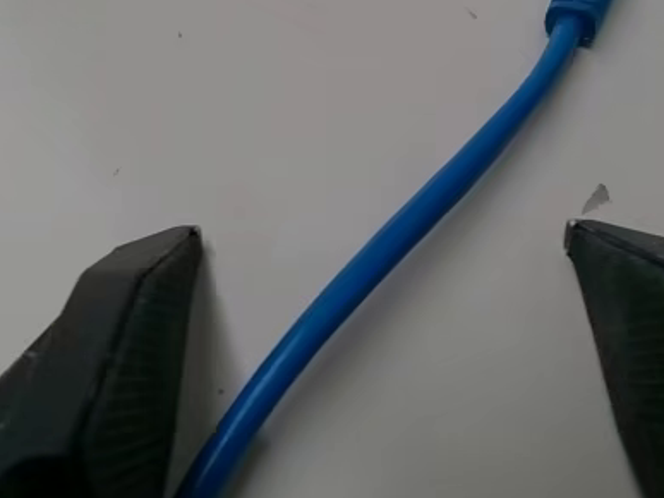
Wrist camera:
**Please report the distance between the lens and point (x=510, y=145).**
roughly 0.12 metres

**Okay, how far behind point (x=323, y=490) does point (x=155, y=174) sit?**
roughly 0.02 metres

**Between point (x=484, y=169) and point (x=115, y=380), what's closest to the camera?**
point (x=115, y=380)

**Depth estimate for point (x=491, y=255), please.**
roughly 0.11 metres

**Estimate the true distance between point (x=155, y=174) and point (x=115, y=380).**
roughly 0.06 metres

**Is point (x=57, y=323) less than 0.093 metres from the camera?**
yes

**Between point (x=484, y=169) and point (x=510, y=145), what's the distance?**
roughly 0.01 metres

